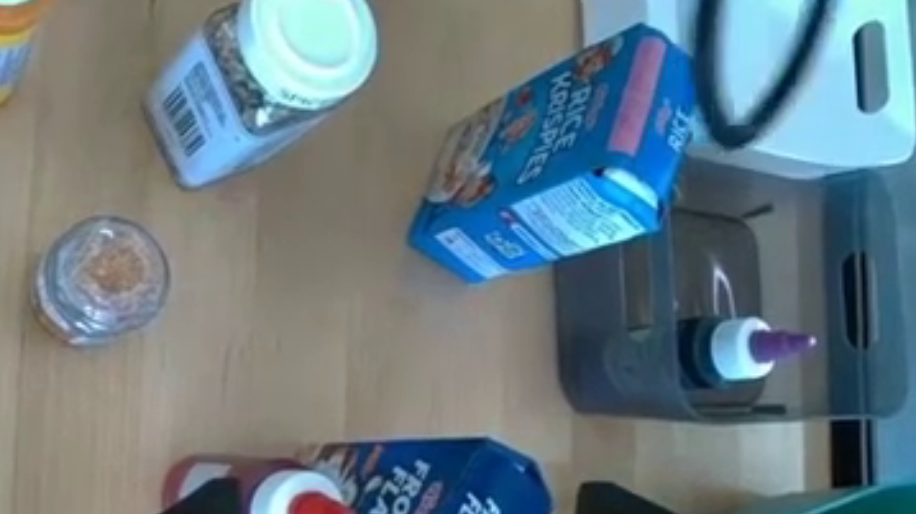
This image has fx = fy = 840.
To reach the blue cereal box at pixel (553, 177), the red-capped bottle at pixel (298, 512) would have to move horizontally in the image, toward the right.
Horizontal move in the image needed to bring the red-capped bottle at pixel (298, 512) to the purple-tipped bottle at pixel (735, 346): right.
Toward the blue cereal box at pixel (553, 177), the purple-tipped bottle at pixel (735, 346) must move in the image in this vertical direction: up.
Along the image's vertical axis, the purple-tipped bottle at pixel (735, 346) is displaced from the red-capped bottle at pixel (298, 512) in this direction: up.
